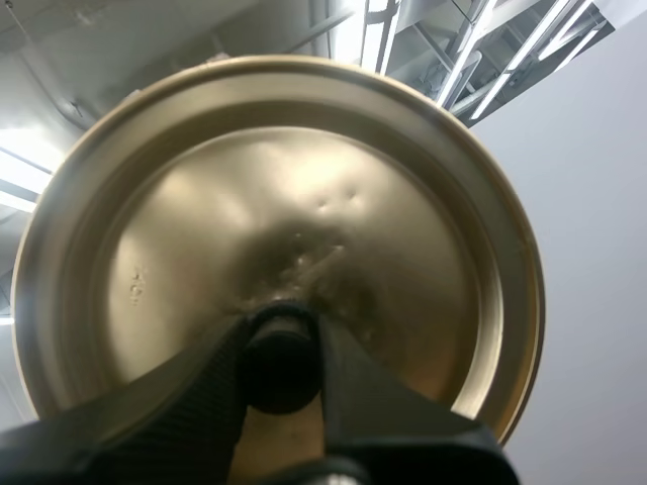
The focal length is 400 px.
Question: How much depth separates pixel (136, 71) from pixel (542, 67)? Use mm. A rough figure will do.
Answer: 2057 mm

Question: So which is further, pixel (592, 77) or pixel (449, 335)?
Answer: Pixel (592, 77)

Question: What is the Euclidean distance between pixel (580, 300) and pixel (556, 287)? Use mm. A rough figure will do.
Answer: 30 mm

